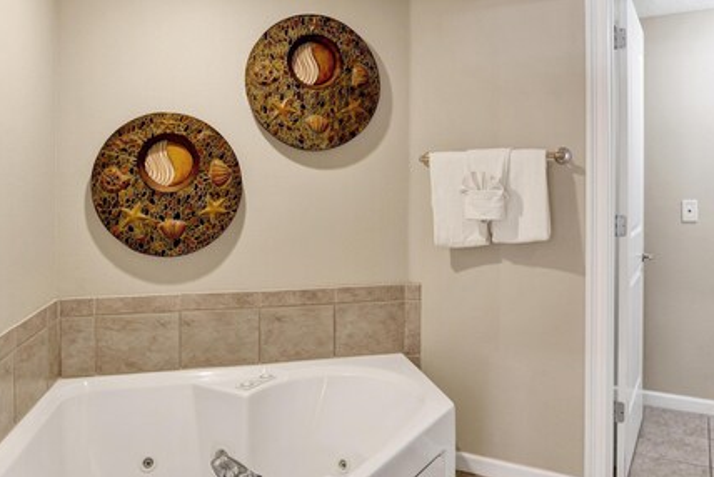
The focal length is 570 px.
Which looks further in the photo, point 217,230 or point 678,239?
point 678,239

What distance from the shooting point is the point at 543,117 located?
7.41ft

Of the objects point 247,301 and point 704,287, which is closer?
point 247,301

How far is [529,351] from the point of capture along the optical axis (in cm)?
237

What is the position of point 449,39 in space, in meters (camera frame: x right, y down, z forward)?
(0.41, -0.87, 2.41)

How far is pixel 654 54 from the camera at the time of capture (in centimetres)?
312

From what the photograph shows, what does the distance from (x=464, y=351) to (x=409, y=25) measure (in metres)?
1.47

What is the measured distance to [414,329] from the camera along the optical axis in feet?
8.43

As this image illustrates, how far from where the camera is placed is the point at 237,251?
2.37 metres

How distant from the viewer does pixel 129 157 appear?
2208 mm

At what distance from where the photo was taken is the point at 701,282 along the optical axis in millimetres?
3112

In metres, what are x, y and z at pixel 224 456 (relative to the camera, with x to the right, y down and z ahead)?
(-0.42, 0.69, 1.88)

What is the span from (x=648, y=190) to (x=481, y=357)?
5.14 feet

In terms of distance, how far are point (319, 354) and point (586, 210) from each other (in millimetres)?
1253

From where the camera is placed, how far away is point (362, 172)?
98.0 inches

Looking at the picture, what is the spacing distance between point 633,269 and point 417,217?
960mm

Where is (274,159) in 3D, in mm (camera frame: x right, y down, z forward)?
(-349, -338, 2383)

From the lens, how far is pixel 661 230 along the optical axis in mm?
3193

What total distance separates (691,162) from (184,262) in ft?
8.92

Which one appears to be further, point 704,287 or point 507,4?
point 704,287

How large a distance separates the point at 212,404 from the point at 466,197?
1.26 metres
